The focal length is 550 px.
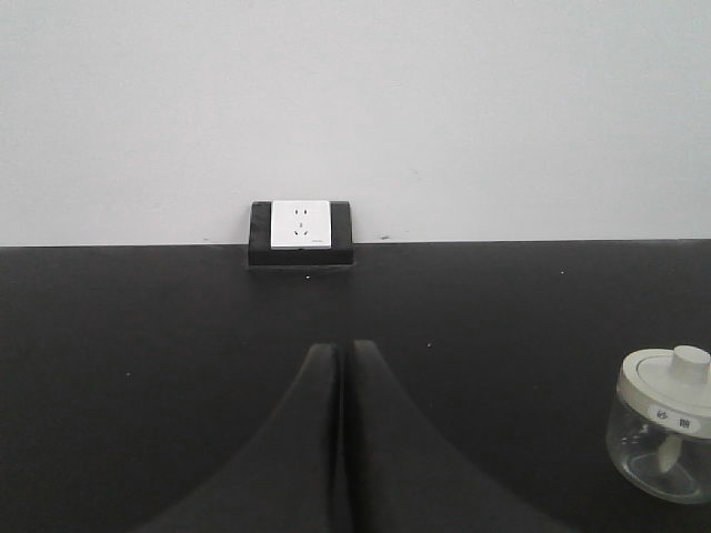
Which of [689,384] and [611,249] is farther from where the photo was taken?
[611,249]

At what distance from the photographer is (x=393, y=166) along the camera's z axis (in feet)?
2.64

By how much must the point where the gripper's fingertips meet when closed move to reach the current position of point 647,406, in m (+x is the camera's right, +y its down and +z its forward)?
(0.197, 0.076, 0.235)

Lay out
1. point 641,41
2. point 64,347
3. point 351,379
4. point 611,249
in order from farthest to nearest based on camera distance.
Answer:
point 611,249 → point 641,41 → point 64,347 → point 351,379

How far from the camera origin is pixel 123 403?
47.0 centimetres

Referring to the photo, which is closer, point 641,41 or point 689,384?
point 689,384

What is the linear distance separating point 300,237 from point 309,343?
0.22 metres

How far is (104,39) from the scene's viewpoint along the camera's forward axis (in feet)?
2.33

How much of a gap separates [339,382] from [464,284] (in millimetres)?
625

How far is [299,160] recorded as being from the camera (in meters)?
0.79

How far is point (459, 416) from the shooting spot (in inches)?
18.07

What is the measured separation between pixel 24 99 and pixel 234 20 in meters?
0.30

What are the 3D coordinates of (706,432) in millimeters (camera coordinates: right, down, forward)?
(225, 117, 338)

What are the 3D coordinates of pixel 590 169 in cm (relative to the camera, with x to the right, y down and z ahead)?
(37.5, -11.1, 82.8)

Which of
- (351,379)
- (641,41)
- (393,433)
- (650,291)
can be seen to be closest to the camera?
(393,433)

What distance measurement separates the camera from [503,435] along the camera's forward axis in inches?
17.26

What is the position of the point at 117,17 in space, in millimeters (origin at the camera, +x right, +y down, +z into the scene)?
(-286, -288, 702)

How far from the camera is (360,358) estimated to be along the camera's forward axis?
110mm

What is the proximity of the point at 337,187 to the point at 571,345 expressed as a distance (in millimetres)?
393

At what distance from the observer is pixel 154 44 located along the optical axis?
0.72m

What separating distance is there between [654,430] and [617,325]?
0.28 metres

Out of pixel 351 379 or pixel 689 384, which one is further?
pixel 689 384

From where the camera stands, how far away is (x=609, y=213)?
85.6cm

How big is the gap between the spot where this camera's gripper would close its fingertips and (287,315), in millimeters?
506

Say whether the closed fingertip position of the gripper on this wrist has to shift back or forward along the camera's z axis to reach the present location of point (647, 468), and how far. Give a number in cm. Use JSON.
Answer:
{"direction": "forward", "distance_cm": 24.6}

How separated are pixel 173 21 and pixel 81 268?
0.35 metres

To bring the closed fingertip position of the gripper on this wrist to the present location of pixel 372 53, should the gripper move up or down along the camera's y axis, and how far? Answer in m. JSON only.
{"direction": "up", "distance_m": 0.287}
